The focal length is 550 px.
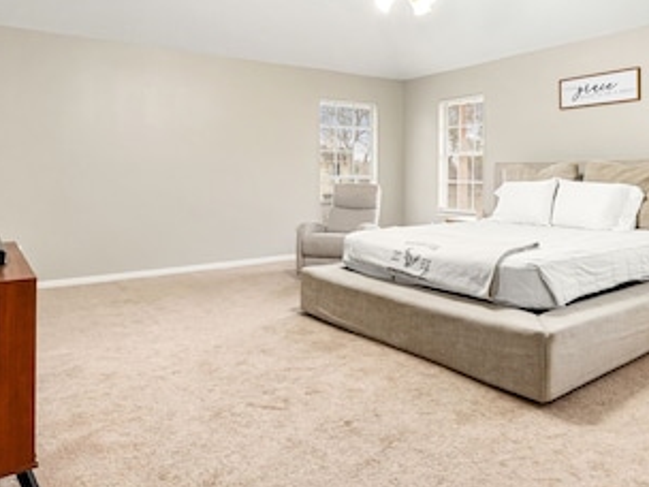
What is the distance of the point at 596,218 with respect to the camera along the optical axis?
4050 mm

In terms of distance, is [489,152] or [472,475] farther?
[489,152]

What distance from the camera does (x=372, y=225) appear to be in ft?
19.1

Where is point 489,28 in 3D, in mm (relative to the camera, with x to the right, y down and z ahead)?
(1706, -2237, 5321)

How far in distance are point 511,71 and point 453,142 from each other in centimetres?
135

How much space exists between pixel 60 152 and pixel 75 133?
0.22 meters

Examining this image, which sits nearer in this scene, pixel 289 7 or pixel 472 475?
pixel 472 475

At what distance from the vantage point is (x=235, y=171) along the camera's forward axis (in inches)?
262

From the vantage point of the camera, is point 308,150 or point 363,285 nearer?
point 363,285

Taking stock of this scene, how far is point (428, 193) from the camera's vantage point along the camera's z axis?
7223 mm

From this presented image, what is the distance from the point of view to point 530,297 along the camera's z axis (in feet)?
9.23

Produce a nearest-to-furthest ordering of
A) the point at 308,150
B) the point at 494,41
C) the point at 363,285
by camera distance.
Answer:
the point at 363,285 < the point at 494,41 < the point at 308,150

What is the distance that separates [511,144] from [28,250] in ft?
15.6

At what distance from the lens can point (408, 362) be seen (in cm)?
324

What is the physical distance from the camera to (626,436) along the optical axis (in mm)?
2176

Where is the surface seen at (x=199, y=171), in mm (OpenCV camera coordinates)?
(-1261, -819, 6485)

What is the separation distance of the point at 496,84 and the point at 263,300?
3.43 metres

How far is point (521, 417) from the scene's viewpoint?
2456mm

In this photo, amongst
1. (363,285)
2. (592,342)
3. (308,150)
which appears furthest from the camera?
(308,150)

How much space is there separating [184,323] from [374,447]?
7.91ft

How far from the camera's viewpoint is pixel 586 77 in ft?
15.9

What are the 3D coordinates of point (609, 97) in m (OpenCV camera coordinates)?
(2.67, -1.37, 4.63)

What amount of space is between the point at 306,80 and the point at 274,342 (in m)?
4.02
